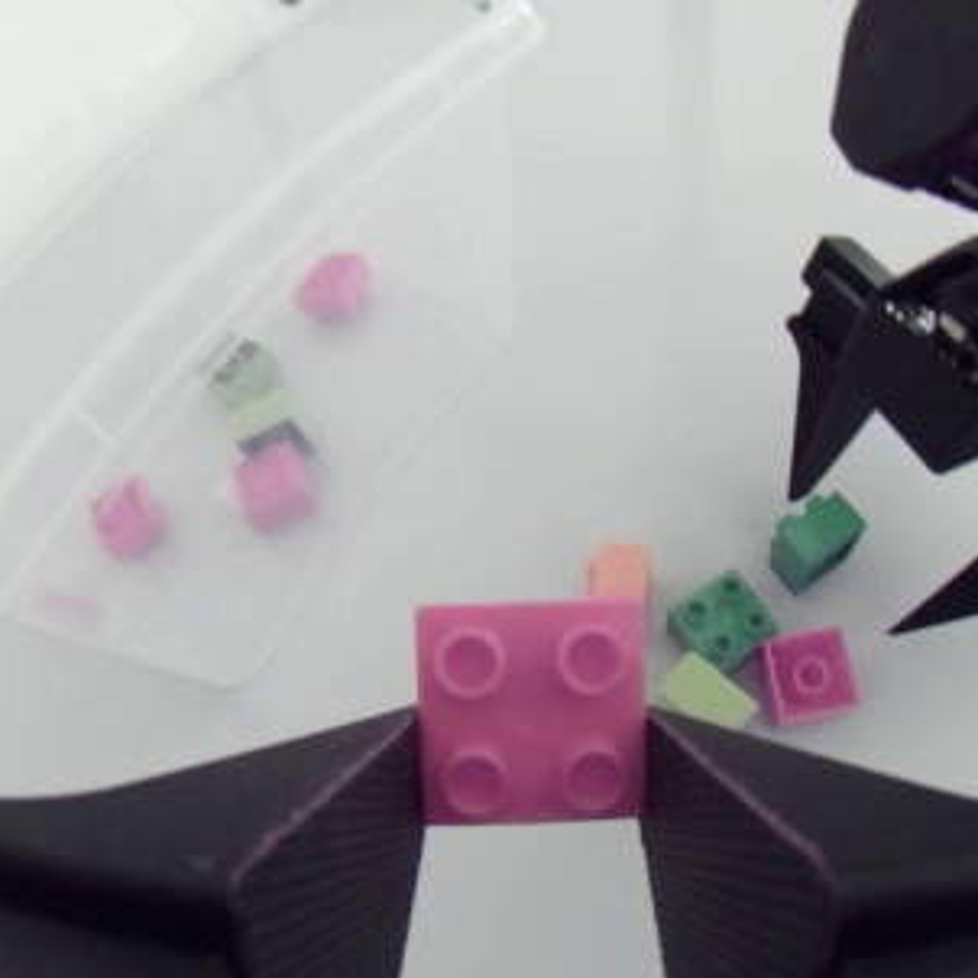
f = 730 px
**Question:** To set a cup down right next to the container near (280, 134), which side of the image should it go on, right or left?
**Answer:** left

**Question:** Does the container near (280, 134) appear somewhere other than right of the photo's centre?
**Answer:** yes

